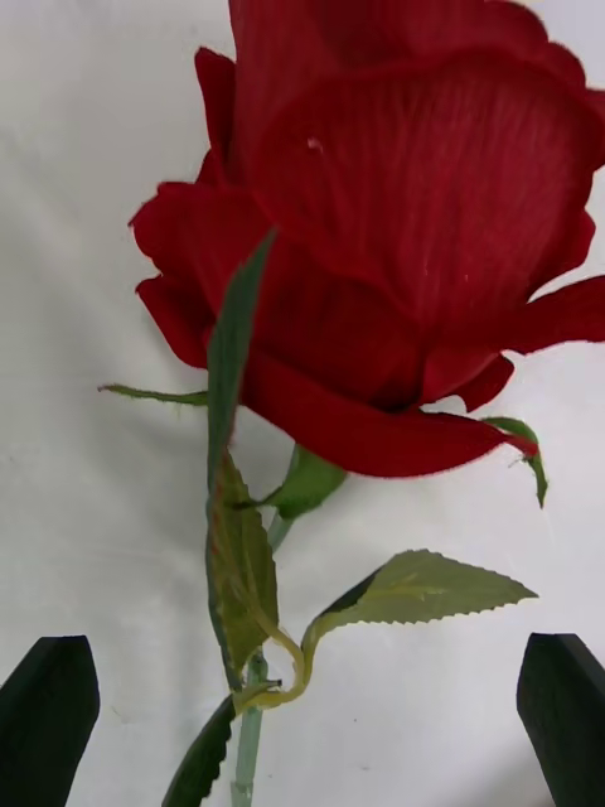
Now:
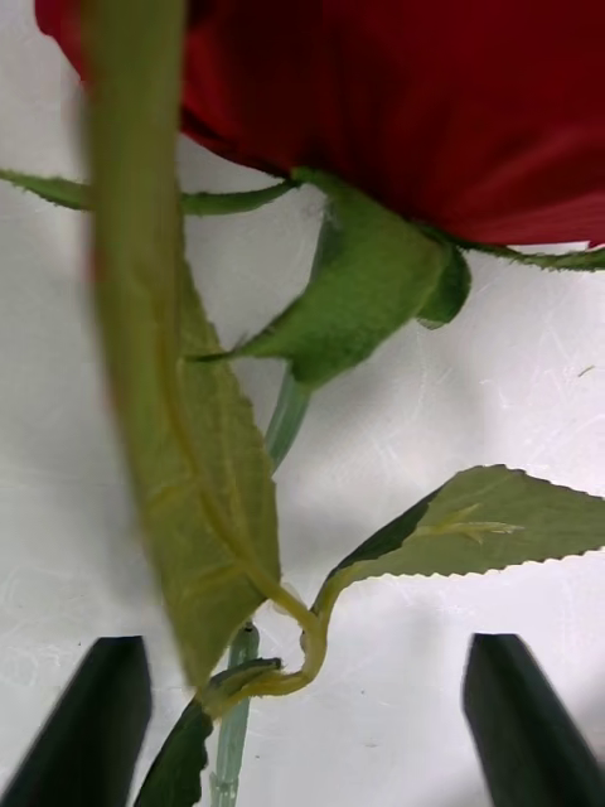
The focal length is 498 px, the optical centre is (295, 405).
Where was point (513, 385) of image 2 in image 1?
[456, 477]
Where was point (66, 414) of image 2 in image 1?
[132, 506]
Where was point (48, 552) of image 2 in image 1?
[114, 605]
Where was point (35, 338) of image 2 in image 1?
[115, 457]
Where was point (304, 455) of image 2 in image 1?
[301, 532]
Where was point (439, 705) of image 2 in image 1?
[420, 733]
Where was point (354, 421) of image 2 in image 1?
[338, 506]
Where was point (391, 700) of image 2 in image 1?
[379, 727]
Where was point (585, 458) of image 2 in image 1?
[521, 529]
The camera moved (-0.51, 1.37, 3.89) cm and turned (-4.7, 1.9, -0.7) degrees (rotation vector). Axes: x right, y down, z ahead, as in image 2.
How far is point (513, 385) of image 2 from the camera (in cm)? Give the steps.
Same point in image 1: (456, 477)
Lens distortion: small
Corrected for the turn = (456, 477) rotated by (4.7, -1.9, 0.7) degrees = (436, 437)
Parallax in x = 436 - 513 = -77 px
Pixels from centre = 436 - 295 = 141 px
Depth = (focal length × move right - pixels from centre × move ahead) / parallax = (498 × (-0.51) - 141 × 3.89) / (-77) = (-253.98 - 548.49) / (-77) = -802.47 / (-77) = 10.4 cm
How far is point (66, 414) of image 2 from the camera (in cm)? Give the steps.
Same point in image 1: (132, 506)
Lens distortion: small
Corrected for the turn = (132, 506) rotated by (4.7, -1.9, 0.7) degrees = (115, 463)
Parallax in x = 115 - 66 = 49 px
Pixels from centre = 115 - 295 = -180 px
Depth = (focal length × move right - pixels from centre × move ahead) / parallax = (498 × (-0.51) - (-180) × 3.89) / 49 = (-253.98 - (-700.2)) / 49 = 446.22 / 49 = 9.1 cm
